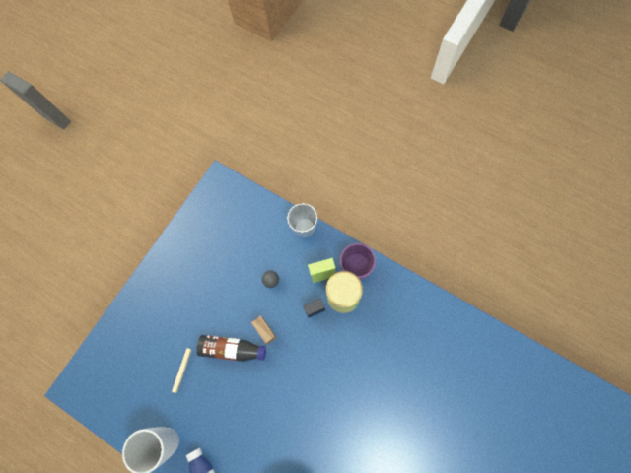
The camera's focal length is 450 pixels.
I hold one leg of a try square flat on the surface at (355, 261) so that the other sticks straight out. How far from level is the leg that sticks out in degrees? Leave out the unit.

90

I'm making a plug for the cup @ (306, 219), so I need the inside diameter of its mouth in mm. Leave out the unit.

63

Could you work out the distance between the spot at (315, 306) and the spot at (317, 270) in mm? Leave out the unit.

82

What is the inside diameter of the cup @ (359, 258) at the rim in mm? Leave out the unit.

71

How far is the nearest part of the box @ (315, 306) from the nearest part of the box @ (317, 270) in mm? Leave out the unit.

46

